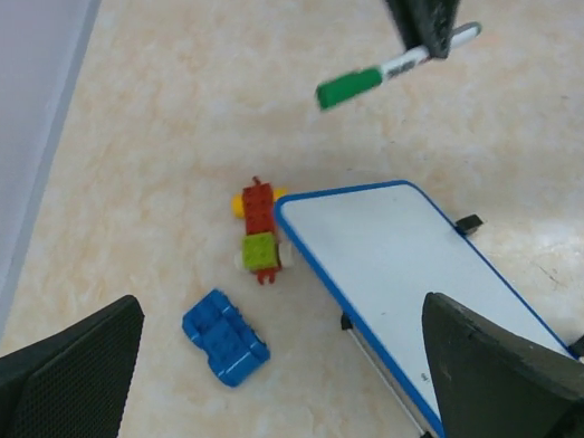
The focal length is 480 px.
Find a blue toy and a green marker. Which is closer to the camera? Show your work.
Blue toy: at (219, 332), depth ≈ 48.6 cm
Green marker: at (344, 87), depth ≈ 23.8 cm
Compare the depths: 23.8 < 48.6
Closer to the camera: green marker
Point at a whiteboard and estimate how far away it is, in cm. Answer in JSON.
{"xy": [383, 248], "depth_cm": 37.8}
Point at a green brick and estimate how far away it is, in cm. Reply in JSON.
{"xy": [258, 248], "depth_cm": 48.9}
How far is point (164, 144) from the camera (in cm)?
61.2
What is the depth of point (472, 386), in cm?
10.9
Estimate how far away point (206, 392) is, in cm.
50.8
